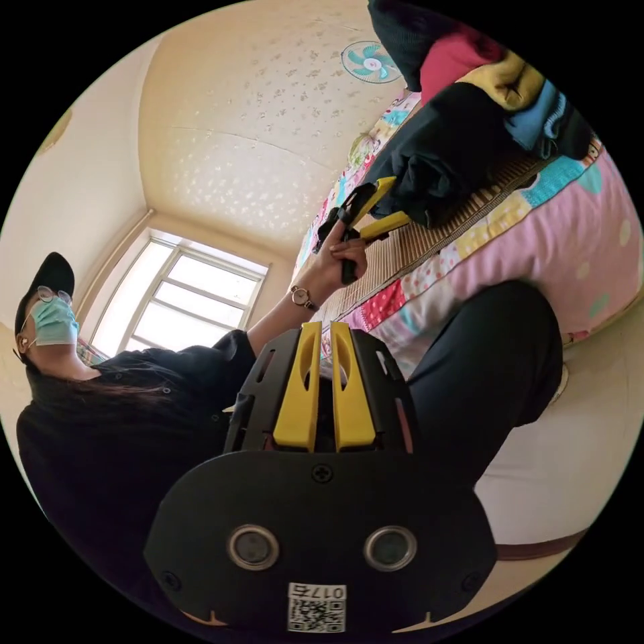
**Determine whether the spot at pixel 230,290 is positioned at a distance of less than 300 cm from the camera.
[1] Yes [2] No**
1

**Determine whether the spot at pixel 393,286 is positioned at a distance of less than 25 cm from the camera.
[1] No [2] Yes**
1

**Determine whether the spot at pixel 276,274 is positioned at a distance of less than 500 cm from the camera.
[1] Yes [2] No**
1

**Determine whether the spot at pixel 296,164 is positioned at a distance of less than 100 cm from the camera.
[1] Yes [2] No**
2

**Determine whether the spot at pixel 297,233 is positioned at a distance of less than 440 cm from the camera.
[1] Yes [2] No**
1

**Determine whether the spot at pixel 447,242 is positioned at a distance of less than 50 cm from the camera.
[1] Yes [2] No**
1

